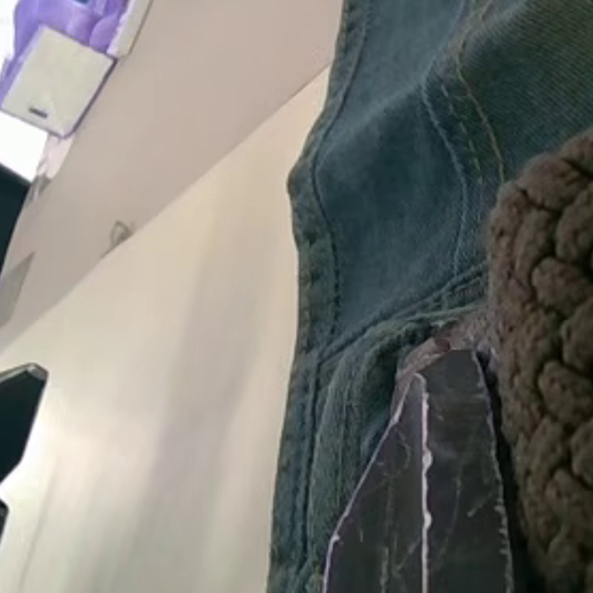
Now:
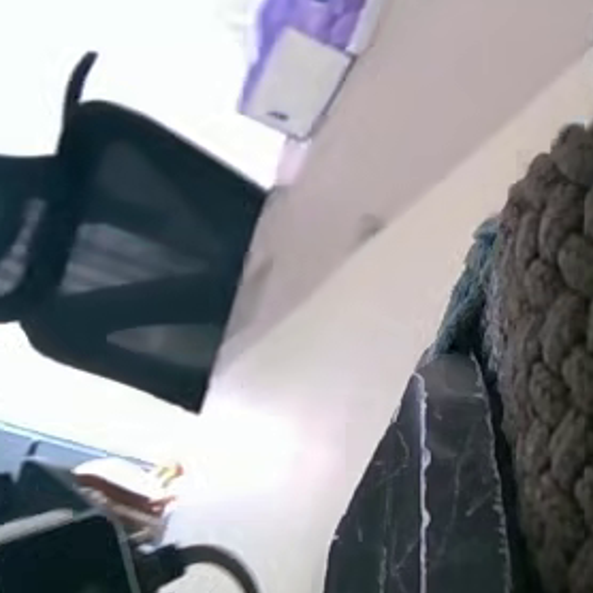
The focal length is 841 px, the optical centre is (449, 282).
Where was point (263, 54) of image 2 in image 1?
[20, 50]
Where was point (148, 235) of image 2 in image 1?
out of view
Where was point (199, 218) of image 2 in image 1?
out of view
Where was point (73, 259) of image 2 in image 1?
out of view
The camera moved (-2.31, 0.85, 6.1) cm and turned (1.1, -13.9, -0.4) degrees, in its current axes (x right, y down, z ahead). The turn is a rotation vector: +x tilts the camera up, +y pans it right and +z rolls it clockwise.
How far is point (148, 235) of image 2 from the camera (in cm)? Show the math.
In image 1: out of view, so can't triangulate
Depth: about 105.1 cm
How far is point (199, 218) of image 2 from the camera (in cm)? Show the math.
In image 1: out of view, so can't triangulate
Depth: about 100.9 cm
